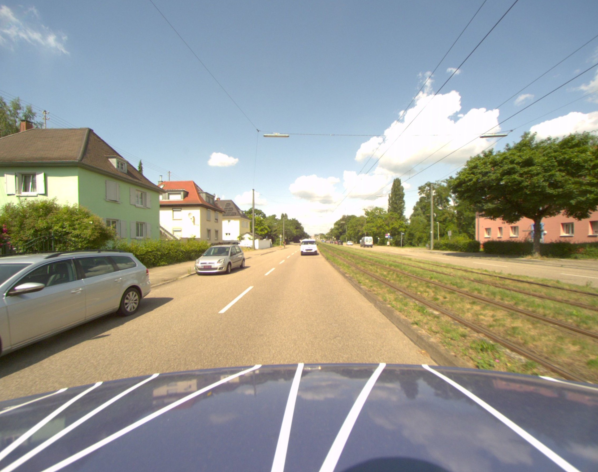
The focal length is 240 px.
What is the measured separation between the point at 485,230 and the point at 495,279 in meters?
34.2

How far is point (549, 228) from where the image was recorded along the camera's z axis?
26.2 m

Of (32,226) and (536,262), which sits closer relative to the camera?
(32,226)

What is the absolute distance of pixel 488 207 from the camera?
1975 cm

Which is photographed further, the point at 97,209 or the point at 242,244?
the point at 242,244

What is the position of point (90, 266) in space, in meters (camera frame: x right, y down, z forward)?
(-4.08, 0.60, 4.77)

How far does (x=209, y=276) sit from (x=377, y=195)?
110 ft

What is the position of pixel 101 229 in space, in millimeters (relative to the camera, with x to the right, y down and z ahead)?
(-9007, -269, 11147)

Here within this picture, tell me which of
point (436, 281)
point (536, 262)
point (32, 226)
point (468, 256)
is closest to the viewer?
point (436, 281)

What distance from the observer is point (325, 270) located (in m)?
13.3

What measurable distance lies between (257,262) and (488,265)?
16130 millimetres

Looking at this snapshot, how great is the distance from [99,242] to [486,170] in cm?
2576

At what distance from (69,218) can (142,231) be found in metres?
13.3

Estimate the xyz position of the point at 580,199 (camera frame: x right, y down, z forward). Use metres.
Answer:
(18.78, -2.44, 15.97)

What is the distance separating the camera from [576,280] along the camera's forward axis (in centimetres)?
977

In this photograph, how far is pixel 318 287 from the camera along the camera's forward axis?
8.54 metres

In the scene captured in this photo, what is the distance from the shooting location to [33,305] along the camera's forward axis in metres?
3.51

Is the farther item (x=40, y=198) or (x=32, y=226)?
(x=40, y=198)

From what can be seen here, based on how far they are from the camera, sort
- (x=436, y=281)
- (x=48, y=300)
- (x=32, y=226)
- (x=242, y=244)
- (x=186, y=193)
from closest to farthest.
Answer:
(x=48, y=300) → (x=436, y=281) → (x=32, y=226) → (x=186, y=193) → (x=242, y=244)

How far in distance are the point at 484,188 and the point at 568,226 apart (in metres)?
13.1

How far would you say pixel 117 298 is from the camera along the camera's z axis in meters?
5.01

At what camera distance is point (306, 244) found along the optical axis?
28.6 m

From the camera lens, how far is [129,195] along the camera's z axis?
2121 cm
